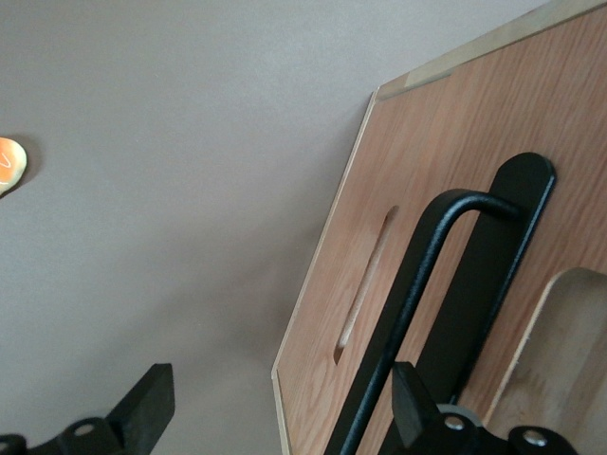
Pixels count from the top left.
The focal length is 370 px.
less depth (the spot at pixel <422, 165> vs the spot at pixel <285, 218>) - the spot at pixel <422, 165>
distance camera to the spot at pixel <555, 176> - 5.2 inches
Distance (the spot at pixel <422, 165>, the spot at pixel <368, 52>) - 7.6 inches
camera-to-spot at pixel <354, 65> distance - 14.3 inches
direct distance the spot at pixel <354, 65>–the spot at pixel <185, 257> - 10.1 inches
viewer distance to the spot at pixel <368, 52> - 14.3 inches
the spot at pixel <185, 257> z-depth - 14.8 inches
